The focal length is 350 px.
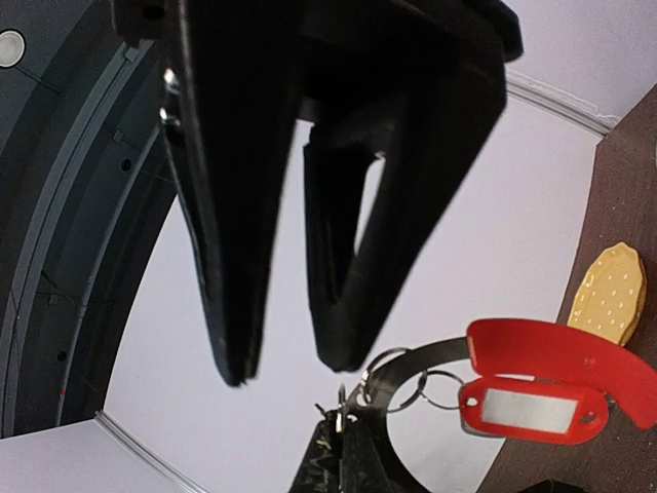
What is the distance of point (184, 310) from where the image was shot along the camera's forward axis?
0.77m

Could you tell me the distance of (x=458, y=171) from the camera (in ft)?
0.22

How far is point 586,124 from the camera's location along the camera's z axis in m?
0.64

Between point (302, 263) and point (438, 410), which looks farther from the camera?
point (302, 263)

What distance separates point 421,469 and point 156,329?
2.304ft

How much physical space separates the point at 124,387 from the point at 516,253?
102.4 cm

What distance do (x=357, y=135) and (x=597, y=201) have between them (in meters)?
0.73

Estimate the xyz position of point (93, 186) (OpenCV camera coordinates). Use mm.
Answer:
(-1796, -515, 2065)

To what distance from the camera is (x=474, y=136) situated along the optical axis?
65 millimetres

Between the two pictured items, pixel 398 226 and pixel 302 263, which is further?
pixel 302 263

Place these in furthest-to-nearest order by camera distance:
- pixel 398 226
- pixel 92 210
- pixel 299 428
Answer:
pixel 92 210, pixel 299 428, pixel 398 226

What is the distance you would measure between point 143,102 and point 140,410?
237.2 cm

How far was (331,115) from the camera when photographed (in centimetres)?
9.8

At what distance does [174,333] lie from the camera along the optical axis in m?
0.77

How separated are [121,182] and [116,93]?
76.2 cm

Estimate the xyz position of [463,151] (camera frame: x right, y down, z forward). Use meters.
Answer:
(0.026, -0.022, 0.066)

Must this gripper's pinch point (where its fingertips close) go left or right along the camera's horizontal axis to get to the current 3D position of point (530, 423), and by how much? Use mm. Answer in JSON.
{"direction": "right", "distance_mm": 59}

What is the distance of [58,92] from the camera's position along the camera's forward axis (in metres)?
1.57

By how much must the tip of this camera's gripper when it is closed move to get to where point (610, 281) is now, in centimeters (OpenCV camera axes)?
(42.3, -1.3, 33.1)

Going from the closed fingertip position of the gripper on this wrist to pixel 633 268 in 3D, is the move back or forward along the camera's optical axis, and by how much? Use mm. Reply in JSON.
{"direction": "forward", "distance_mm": 269}

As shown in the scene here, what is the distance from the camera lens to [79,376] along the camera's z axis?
225.7 cm

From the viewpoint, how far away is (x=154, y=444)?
72.9 cm

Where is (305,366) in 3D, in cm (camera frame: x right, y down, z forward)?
(-7.0, 22.9, 69.8)

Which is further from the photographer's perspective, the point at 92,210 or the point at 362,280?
the point at 92,210

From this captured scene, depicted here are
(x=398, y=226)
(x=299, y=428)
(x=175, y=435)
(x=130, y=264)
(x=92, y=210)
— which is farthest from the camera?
(x=130, y=264)

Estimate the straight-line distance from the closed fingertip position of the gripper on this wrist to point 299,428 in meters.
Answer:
0.67

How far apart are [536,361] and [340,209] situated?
0.245 ft
